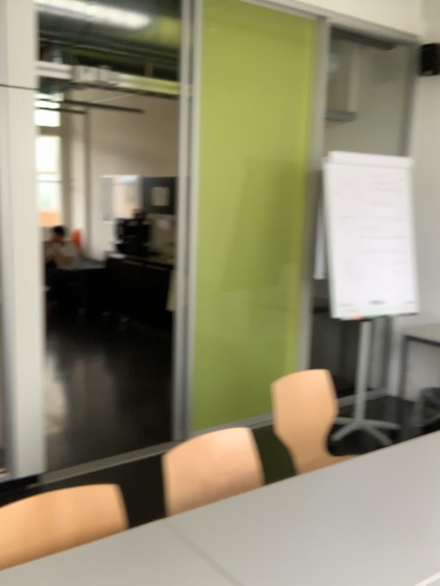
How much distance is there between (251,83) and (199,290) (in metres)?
1.38

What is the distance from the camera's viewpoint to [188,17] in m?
3.73

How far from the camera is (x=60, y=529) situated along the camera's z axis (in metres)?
1.64

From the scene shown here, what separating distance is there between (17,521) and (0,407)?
2.44 metres

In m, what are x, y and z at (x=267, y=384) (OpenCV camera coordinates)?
(0.35, 0.67, 4.50)

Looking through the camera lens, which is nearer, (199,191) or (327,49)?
(199,191)

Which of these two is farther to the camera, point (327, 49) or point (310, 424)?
point (327, 49)

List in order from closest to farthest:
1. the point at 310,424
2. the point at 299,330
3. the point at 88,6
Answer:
1. the point at 310,424
2. the point at 88,6
3. the point at 299,330

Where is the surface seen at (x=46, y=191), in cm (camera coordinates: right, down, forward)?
(-92, -54, 322)

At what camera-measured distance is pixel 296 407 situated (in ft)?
9.40

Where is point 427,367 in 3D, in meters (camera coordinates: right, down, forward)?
(1.56, 0.56, 4.64)

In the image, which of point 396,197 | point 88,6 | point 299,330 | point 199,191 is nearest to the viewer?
point 88,6

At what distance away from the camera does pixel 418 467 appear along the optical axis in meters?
2.10

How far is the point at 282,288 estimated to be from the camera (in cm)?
446

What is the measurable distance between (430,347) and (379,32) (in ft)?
7.63

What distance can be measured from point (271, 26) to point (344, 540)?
3388 millimetres

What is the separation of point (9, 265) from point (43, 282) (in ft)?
1.33

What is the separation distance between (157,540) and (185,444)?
0.46 meters

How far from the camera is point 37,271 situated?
332 cm

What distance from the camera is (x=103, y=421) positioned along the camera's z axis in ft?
14.3

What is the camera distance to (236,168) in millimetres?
4043

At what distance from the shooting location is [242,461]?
2165 mm
